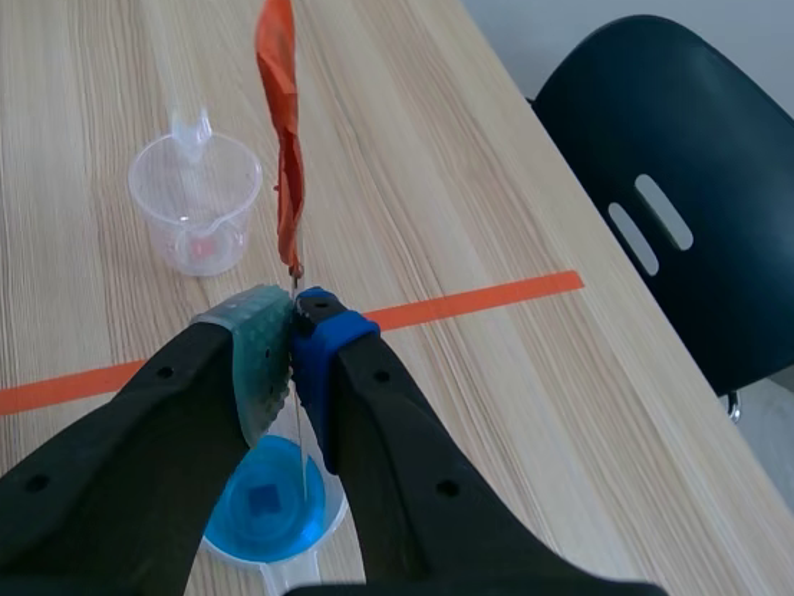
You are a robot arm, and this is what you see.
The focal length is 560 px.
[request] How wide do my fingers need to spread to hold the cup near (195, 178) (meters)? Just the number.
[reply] 0.104
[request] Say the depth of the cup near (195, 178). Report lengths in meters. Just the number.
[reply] 0.471
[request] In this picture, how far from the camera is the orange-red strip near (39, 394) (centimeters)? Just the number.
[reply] 40.6
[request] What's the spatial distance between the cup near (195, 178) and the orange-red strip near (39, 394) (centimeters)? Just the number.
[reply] 20.7
